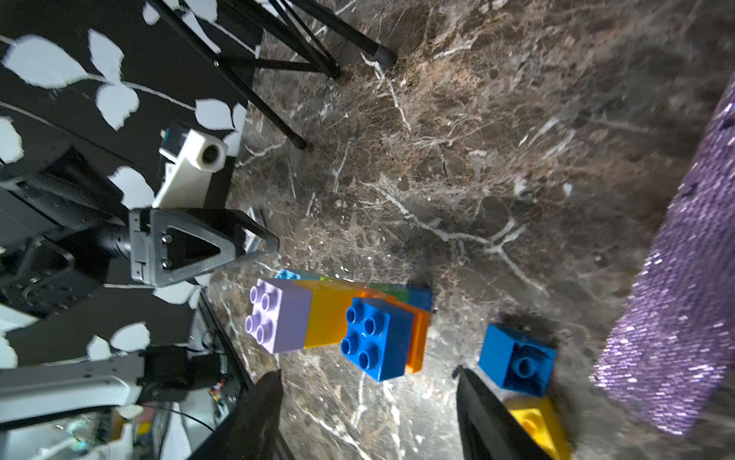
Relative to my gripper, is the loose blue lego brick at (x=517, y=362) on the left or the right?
Right
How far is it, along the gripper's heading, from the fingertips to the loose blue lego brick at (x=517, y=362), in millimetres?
57mm
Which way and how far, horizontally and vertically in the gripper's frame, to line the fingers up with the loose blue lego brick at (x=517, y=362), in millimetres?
Right: 101mm, down: 59mm
